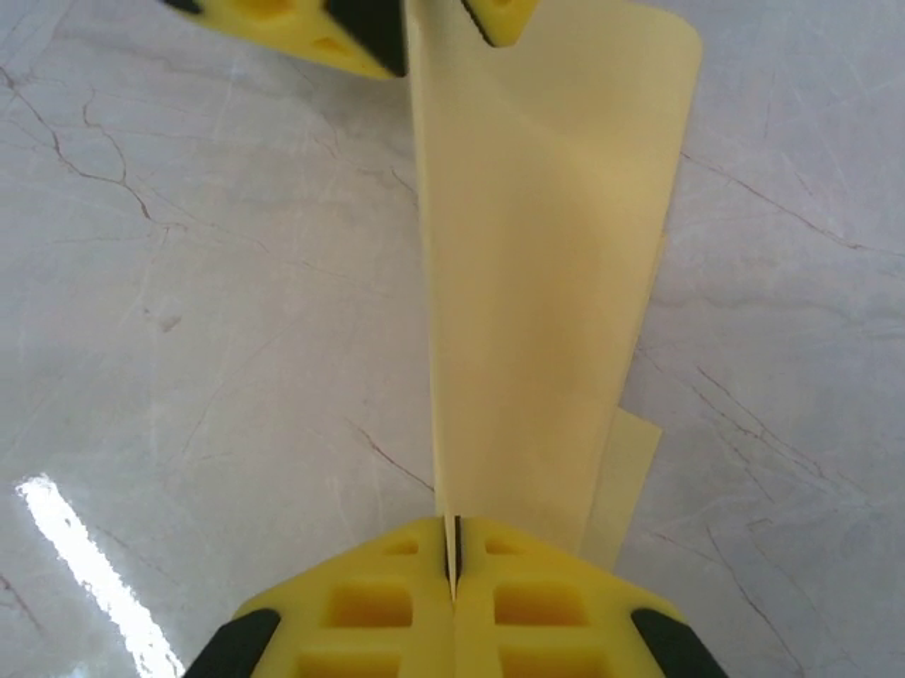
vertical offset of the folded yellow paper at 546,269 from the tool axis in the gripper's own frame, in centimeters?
3.4 up
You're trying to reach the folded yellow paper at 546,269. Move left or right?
right
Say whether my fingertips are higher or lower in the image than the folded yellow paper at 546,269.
lower
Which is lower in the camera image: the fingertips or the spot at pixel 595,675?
the spot at pixel 595,675
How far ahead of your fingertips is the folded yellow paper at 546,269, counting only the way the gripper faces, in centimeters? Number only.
4.6
